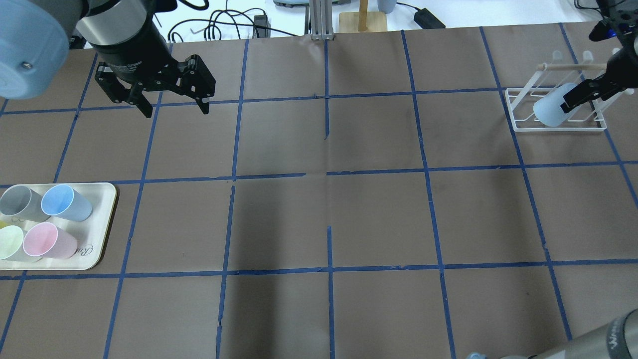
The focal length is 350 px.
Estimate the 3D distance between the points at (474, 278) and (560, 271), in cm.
18.8
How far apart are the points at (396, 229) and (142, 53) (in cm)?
61.7
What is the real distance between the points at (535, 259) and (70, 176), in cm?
116.1
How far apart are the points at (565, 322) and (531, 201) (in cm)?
26.7
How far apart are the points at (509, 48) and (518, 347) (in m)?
0.803
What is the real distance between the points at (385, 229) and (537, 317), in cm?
35.6
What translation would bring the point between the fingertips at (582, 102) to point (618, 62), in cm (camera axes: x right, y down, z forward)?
-4.3, -3.9, -13.7
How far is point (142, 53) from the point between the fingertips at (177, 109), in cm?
15.3
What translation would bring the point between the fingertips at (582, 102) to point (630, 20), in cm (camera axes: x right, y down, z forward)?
-2.5, -10.8, -14.1
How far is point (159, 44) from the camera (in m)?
0.430
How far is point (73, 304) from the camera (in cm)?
78.4
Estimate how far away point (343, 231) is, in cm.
82.3
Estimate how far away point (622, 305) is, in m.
0.726
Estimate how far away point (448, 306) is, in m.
0.741
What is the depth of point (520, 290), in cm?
74.7
